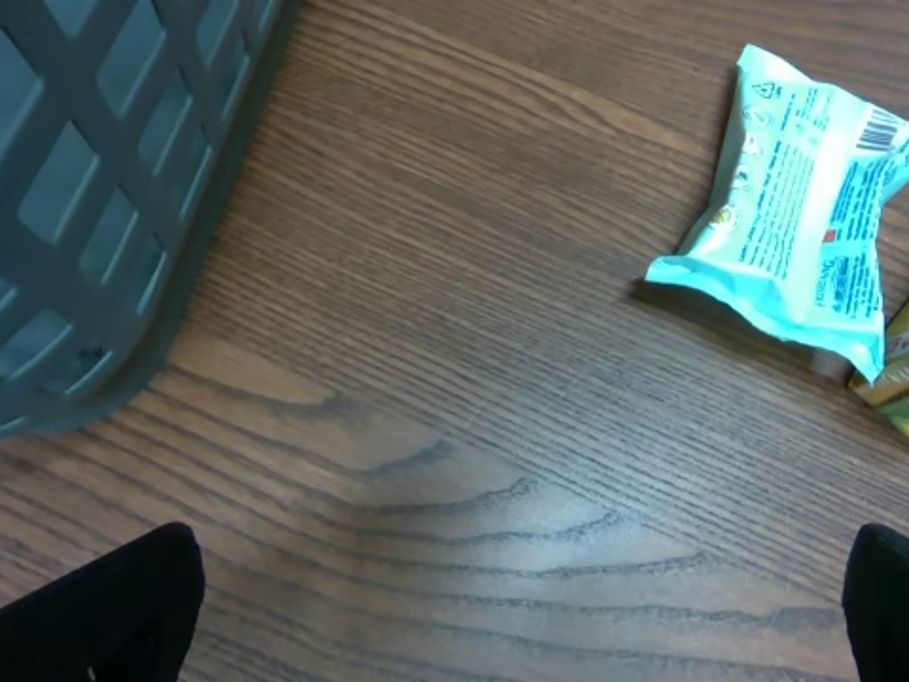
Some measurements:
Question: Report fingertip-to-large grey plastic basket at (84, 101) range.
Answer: ~121 mm

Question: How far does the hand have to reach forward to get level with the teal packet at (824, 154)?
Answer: ~171 mm

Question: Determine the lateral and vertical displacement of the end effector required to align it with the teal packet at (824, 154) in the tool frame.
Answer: right 119 mm, up 34 mm

